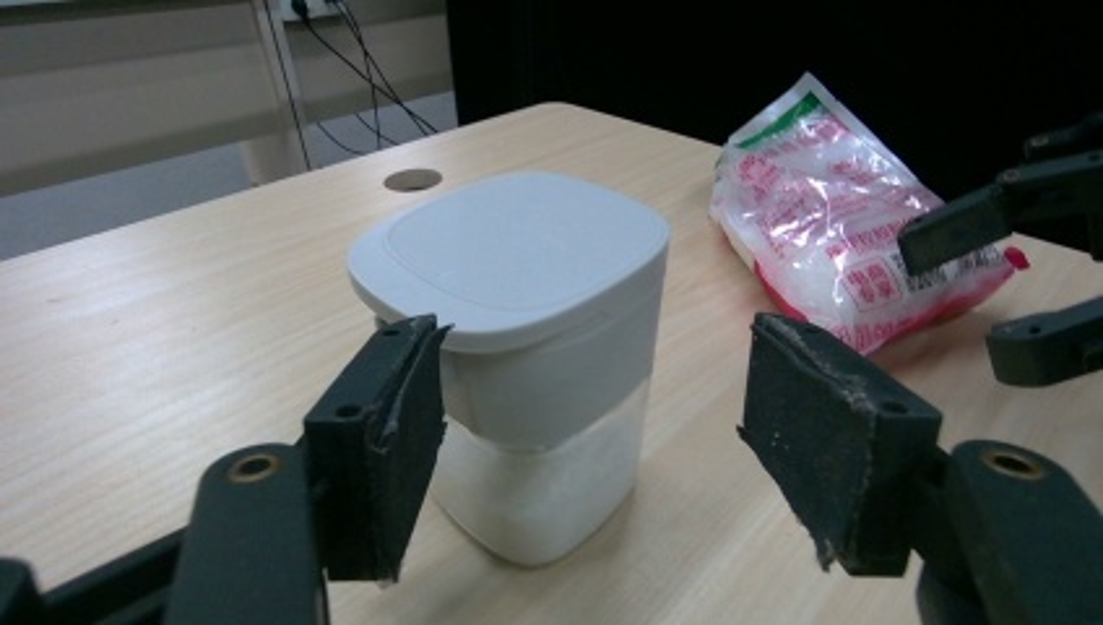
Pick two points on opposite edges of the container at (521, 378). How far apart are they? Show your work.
Actual size ~ 12.8 cm
Edges: (481, 182), (609, 515)
Size in pixels = sqrt((609 - 481)**2 + (515 - 182)**2) = 357 px
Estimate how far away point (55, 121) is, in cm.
126.3
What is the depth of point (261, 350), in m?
0.299
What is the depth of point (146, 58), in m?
1.310
